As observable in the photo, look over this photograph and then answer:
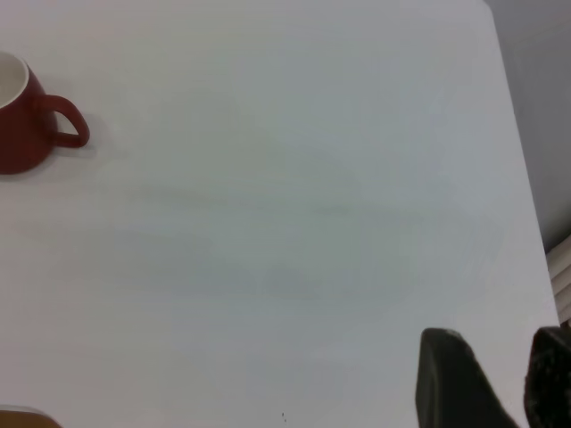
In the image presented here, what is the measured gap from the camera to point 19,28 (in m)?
0.614

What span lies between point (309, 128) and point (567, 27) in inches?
14.98

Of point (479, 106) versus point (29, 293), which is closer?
point (29, 293)

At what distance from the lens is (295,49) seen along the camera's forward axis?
0.649 m

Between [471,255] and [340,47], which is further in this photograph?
[340,47]

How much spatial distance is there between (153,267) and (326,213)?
0.176 metres

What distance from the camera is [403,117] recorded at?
24.21 inches

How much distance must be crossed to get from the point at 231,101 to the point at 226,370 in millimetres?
295

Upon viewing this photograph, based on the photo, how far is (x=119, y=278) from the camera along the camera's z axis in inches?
19.17

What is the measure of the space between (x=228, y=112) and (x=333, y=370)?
294mm

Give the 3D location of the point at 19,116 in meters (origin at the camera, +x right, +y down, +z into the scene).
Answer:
(-0.221, -0.087, 0.464)

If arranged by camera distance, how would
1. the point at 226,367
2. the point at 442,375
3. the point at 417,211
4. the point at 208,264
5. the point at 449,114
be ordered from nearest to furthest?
the point at 442,375, the point at 226,367, the point at 208,264, the point at 417,211, the point at 449,114

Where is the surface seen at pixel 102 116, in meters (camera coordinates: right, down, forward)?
(-0.187, -0.107, 0.571)

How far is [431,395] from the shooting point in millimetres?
93

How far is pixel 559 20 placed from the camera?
693 mm

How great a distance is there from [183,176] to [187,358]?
18.4 cm

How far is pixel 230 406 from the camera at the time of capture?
0.443m

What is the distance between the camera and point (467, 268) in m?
0.528

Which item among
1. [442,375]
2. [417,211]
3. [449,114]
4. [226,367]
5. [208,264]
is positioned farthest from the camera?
[449,114]

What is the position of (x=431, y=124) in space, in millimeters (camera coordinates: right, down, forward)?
(170, -106, 614)

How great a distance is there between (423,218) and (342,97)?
17.2 cm

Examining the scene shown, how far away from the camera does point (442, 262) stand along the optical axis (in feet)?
1.735

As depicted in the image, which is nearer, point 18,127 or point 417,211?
point 18,127
